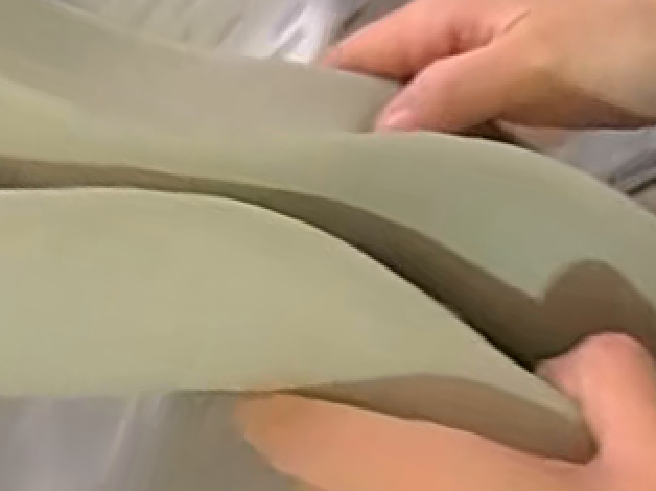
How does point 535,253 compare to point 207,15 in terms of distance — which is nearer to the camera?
point 535,253

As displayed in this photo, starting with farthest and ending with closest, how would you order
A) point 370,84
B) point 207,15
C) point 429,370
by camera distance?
point 207,15
point 370,84
point 429,370

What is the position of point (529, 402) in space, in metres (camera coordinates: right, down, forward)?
(0.046, 0.036, 0.289)

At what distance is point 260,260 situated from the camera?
0.906ft

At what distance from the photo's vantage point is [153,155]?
26.4cm

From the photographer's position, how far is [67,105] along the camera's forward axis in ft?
0.848

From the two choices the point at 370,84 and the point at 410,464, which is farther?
the point at 370,84

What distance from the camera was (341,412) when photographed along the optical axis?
28.0 cm

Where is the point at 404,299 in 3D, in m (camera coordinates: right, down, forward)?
(0.018, 0.013, 0.287)

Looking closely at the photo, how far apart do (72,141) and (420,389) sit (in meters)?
0.100

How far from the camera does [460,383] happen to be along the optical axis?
289 millimetres

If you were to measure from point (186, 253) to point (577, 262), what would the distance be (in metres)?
0.103

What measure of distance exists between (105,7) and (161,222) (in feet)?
1.095

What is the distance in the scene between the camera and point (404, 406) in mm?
288

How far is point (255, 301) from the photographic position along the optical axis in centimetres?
27.8

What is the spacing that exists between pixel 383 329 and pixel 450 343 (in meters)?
0.016

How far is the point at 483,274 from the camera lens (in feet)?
1.025

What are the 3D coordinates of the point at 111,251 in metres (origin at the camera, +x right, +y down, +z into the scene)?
(-0.048, 0.001, 0.265)

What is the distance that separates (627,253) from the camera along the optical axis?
31.6 cm

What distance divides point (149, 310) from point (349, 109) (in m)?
0.124

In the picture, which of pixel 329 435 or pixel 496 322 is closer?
pixel 329 435

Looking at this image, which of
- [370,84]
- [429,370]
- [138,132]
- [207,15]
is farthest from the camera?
[207,15]
